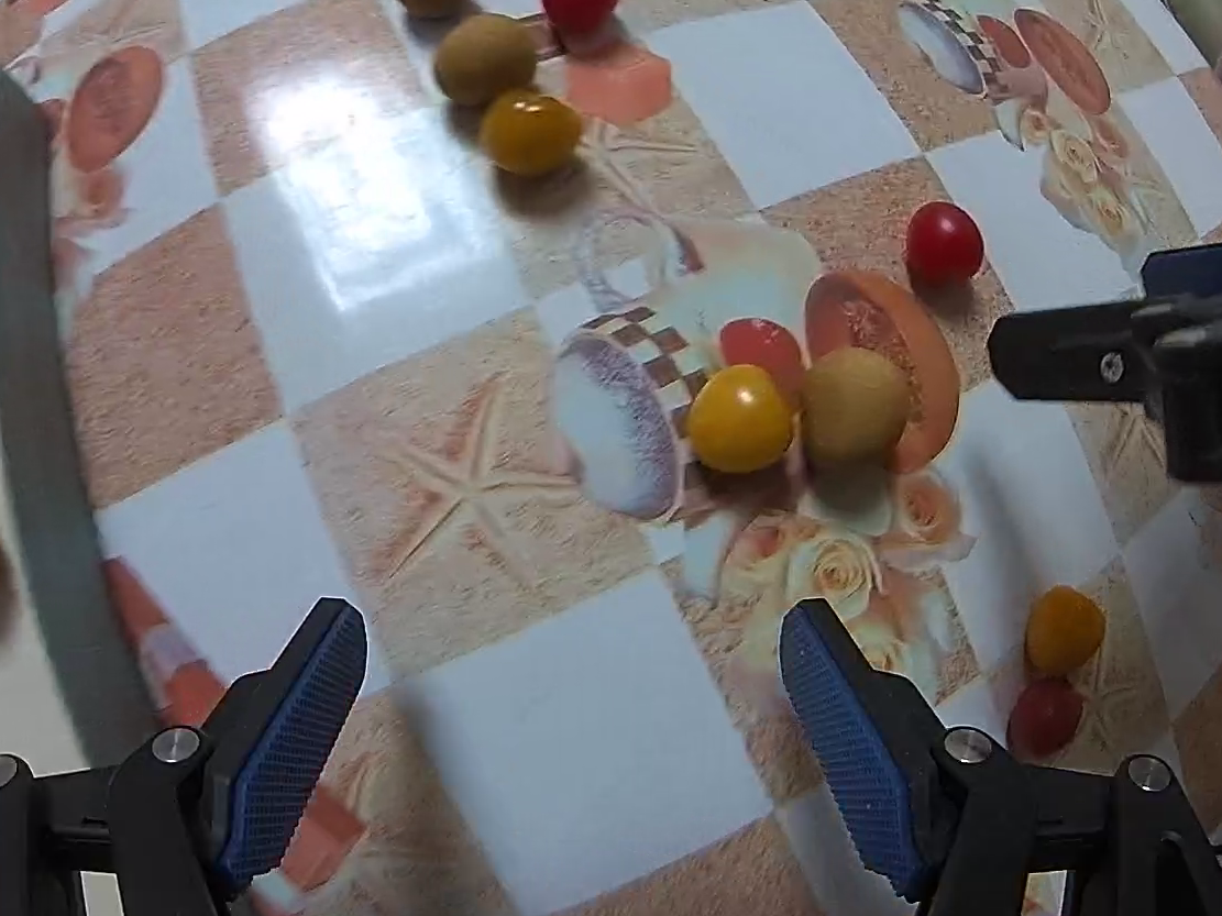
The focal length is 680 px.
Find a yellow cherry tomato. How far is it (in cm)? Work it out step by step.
Position in the image: (739, 418)
Edges: (694, 451), (781, 393)
Size in the image = √((781 - 694)² + (451 - 393)²) = 105 px
Physical size ≈ 2.2 cm
Distance = focal length · physical size / size in the image = 680 · 2.2 / 105 = 14.2 cm
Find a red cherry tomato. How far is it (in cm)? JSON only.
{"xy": [947, 250], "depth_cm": 14.9}
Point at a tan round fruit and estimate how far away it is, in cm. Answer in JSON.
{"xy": [488, 51], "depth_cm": 14.9}
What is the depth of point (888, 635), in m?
0.145
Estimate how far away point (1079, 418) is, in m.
0.158
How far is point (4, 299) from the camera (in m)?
0.125
